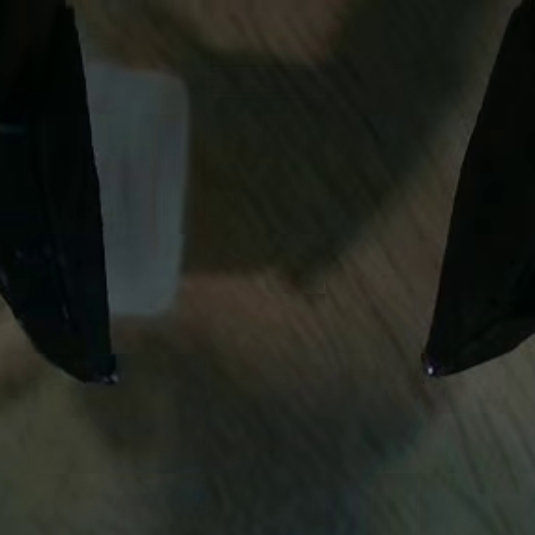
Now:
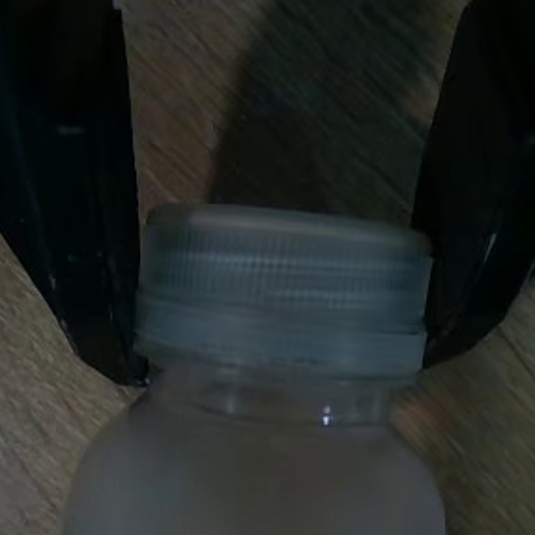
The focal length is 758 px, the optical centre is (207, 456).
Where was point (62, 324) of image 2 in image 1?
on the gripper
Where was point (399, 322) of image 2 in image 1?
moved
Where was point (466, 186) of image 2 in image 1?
on the gripper
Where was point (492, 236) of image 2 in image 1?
on the gripper
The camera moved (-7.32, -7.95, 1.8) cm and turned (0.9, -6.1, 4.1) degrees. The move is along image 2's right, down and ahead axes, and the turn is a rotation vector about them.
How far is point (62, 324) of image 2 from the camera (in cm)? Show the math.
Match in image 1: it moves with the camera, so can't triangulate
Estimated depth ~ 8.4 cm
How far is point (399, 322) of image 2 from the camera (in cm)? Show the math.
Match in image 1: it moved, so can't triangulate
Estimated depth ~ 8.7 cm
